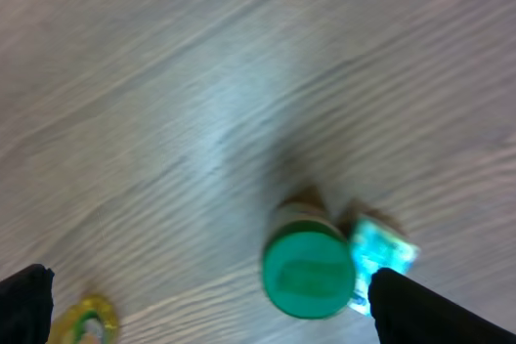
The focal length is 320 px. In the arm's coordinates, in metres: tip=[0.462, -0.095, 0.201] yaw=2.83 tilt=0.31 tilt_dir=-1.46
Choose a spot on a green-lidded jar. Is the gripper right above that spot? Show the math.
Green-lidded jar: at (307, 257)
Where the gripper would land: (249, 173)
Gap right in the image ≈ 0.043 m
Gap up in the image ≈ -0.042 m
Image right, in the arm's axes = (cos(yaw), sin(yaw)) = (cos(2.83), sin(2.83)) = (-0.952, 0.307)
Image up, in the arm's axes = (-sin(yaw), cos(yaw)) = (-0.307, -0.952)
Move = gap right × image right + gap up × image up = 0.043 × (-0.952, 0.307) + (-0.042) × (-0.307, -0.952) = (-0.028, 0.053) m
New position = tip + move = (0.462, -0.095) + (-0.028, 0.053) = (0.434, -0.042) m
Length of the move = √((-0.028)² + 0.053²) = 0.060 m
Lined up (within 0.02 m)? 0.060 ≥ 0.02, so no
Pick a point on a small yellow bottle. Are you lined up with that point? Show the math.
Small yellow bottle: at (86, 325)
Where the gripper would land: (249, 173)
Gap right in the image ≈ -0.158 m
Gap up in the image ≈ -0.153 m
Image right, in the arm's axes = (cos(yaw), sin(yaw)) = (cos(2.83), sin(2.83)) = (-0.952, 0.307)
Image up, in the arm's axes = (-sin(yaw), cos(yaw)) = (-0.307, -0.952)
Move = gap right × image right + gap up × image up = -0.158 × (-0.952, 0.307) + (-0.153) × (-0.307, -0.952) = (0.197, 0.097) m
New position = tip + move = (0.462, -0.095) + (0.197, 0.097) = (0.659, 0.002) m
Length of the move = √(0.197² + 0.097²) = 0.220 m
Lined up (within 0.02 m)? 0.220 ≥ 0.02, so no
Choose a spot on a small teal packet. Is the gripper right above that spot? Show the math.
Small teal packet: at (381, 249)
Where the gripper would land: (249, 173)
Gap right in the image ≈ 0.111 m
Gap up in the image ≈ -0.056 m
Image right, in the arm's axes = (cos(yaw), sin(yaw)) = (cos(2.83), sin(2.83)) = (-0.952, 0.307)
Image up, in the arm's axes = (-sin(yaw), cos(yaw)) = (-0.307, -0.952)
Move = gap right × image right + gap up × image up = 0.111 × (-0.952, 0.307) + (-0.056) × (-0.307, -0.952) = (-0.088, 0.087) m
New position = tip + move = (0.462, -0.095) + (-0.088, 0.087) = (0.374, -0.008) m
Length of the move = √((-0.088)² + 0.087²) = 0.124 m
Lined up (within 0.02 m)? 0.124 ≥ 0.02, so no
